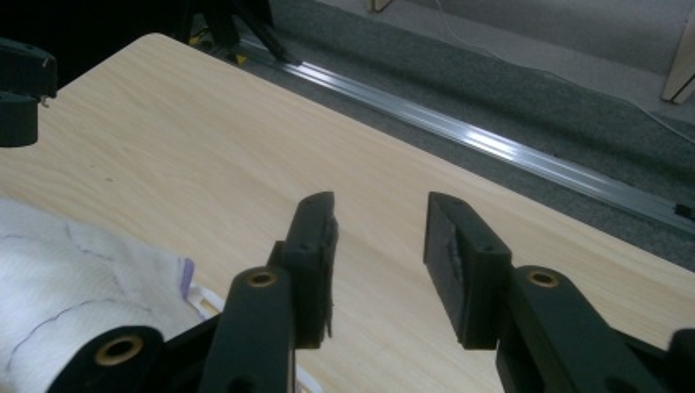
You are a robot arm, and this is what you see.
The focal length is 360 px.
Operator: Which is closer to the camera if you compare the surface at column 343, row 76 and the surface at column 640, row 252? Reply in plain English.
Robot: Comparing the surface at column 343, row 76 with the surface at column 640, row 252, the nearer to the camera is the surface at column 640, row 252.
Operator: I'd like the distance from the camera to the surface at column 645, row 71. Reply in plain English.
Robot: In camera coordinates, the surface at column 645, row 71 has a depth of 50.2 inches.
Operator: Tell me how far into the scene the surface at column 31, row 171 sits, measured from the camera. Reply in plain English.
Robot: Relative to the camera, the surface at column 31, row 171 sits at a depth of 15.5 inches.
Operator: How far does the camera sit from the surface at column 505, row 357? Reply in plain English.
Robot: The z-distance from the camera to the surface at column 505, row 357 is 2.7 inches.
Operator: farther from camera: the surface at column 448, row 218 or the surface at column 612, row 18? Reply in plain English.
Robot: Of the surface at column 448, row 218 and the surface at column 612, row 18, the one with the larger depth is the surface at column 612, row 18.
